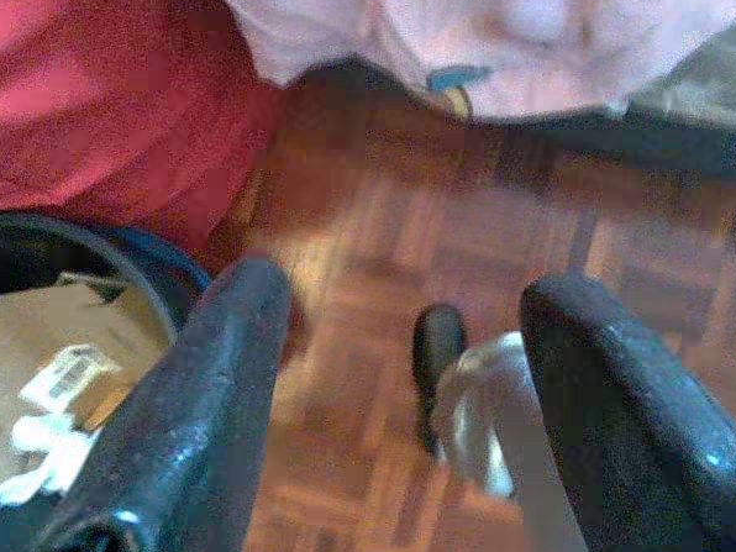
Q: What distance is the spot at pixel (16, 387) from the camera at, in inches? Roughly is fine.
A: Roughly 18 in from the viewpoint.
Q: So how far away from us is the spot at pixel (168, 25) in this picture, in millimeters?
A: Roughly 388 mm from the viewpoint.
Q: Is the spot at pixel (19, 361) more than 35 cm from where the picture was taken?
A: Yes.
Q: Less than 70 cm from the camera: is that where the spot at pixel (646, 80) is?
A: Yes.
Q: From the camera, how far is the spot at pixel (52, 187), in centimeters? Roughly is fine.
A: Around 37 cm.
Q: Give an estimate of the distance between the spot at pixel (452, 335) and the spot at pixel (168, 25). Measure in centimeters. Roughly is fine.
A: Roughly 45 cm.
